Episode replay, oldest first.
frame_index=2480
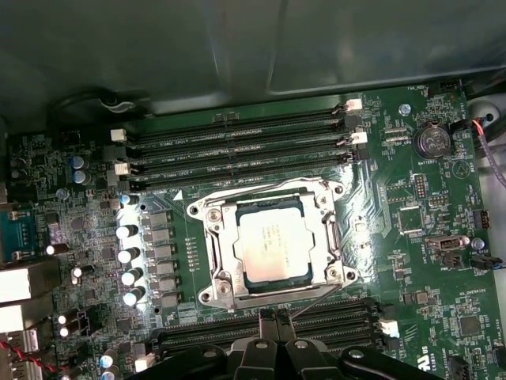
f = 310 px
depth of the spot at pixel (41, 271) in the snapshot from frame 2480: 18.0 centimeters
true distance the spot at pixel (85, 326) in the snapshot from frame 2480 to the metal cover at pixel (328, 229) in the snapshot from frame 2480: 16.2 centimeters
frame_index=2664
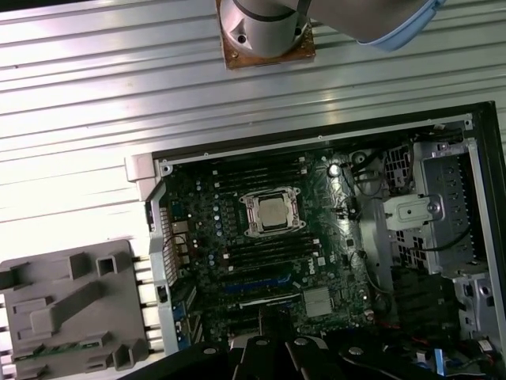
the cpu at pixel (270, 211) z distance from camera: 51.5 centimeters
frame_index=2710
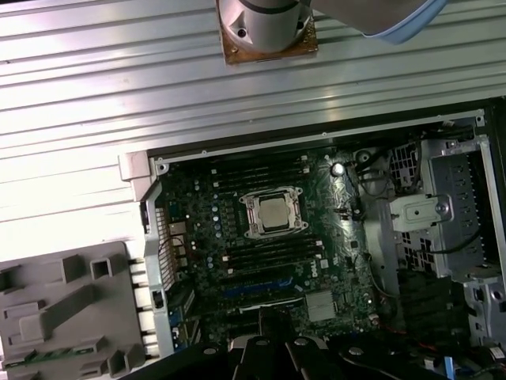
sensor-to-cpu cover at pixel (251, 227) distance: 49.7 centimeters
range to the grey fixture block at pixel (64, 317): 42.0 centimeters
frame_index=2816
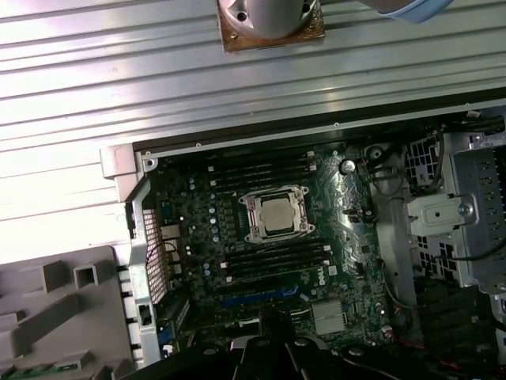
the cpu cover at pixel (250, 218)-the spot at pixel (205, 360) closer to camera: The spot at pixel (205, 360)
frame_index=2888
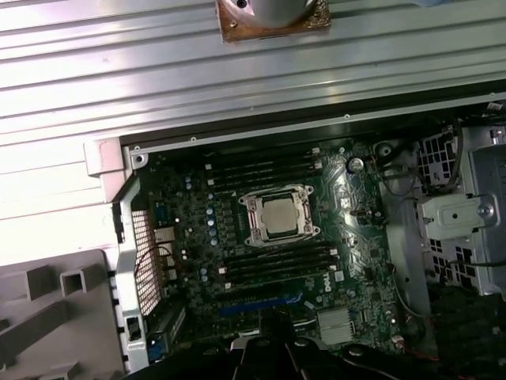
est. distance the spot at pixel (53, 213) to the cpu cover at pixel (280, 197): 32.0 centimeters
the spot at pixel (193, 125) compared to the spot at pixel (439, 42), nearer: The spot at pixel (193, 125)
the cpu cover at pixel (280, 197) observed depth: 42.1 centimeters
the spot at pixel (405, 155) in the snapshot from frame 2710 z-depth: 46.8 centimeters
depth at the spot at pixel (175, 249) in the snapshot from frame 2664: 48.9 centimeters
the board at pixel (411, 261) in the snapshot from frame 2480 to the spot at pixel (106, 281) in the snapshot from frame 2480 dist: 19.8 centimeters
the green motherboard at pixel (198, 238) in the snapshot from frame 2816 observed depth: 45.2 centimeters
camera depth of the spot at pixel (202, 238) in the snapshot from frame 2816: 45.2 centimeters
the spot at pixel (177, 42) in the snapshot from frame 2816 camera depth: 47.7 centimeters
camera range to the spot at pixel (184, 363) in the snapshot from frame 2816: 9.7 centimeters
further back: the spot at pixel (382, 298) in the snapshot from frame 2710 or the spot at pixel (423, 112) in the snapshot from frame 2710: The spot at pixel (382, 298) in the snapshot from frame 2710
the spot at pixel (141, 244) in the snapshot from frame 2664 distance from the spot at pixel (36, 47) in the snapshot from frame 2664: 38.7 centimeters
